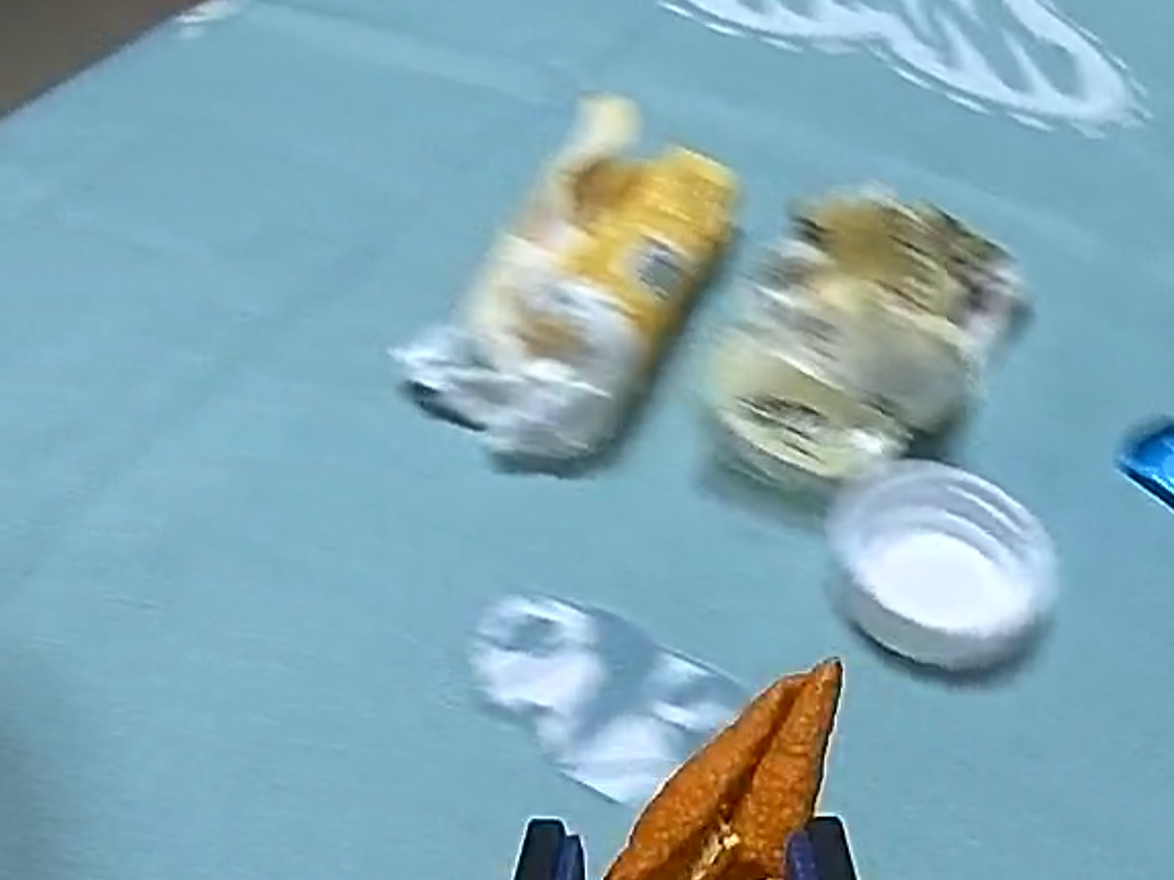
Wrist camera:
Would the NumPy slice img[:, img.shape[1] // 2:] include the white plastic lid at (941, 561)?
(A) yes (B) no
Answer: A
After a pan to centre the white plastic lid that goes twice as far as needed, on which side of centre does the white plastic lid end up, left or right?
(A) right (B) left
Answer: B
